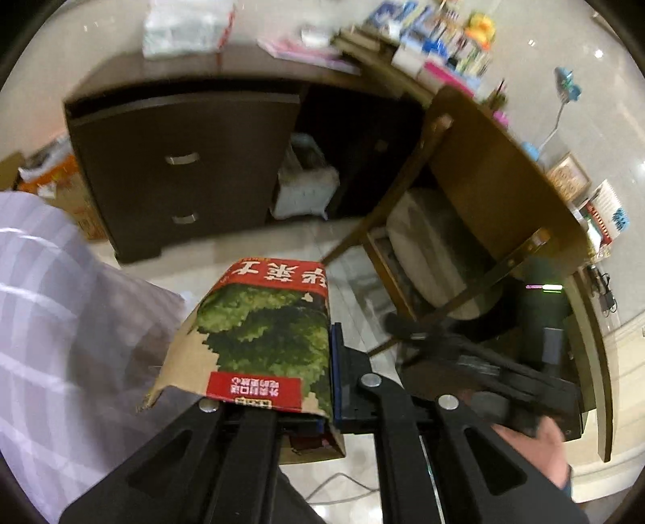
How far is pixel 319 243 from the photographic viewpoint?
106.5cm

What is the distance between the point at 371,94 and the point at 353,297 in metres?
0.74

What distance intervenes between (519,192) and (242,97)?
56.5cm

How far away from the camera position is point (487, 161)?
0.33 metres

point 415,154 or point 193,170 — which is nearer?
point 415,154

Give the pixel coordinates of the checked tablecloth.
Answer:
(60, 322)

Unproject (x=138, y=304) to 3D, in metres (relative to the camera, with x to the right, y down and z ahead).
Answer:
(-0.181, 0.034, 0.190)

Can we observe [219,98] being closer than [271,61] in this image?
Yes

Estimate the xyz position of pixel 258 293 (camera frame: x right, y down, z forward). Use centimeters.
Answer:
(-2.7, 1.0, 9.9)

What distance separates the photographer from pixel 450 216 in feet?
2.44

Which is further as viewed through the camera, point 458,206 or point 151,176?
point 151,176

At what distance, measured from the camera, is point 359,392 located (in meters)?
0.07

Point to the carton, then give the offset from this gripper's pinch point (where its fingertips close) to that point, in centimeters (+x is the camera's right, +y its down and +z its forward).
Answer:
(270,334), offset (-1.9, -1.2, -4.7)

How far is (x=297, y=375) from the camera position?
7.2 centimetres

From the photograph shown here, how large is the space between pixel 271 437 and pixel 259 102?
1.940ft

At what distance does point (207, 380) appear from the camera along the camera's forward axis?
0.07 meters

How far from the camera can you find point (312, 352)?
8.1 cm

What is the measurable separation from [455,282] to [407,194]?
1.017 ft

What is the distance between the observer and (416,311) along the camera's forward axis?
0.64 meters
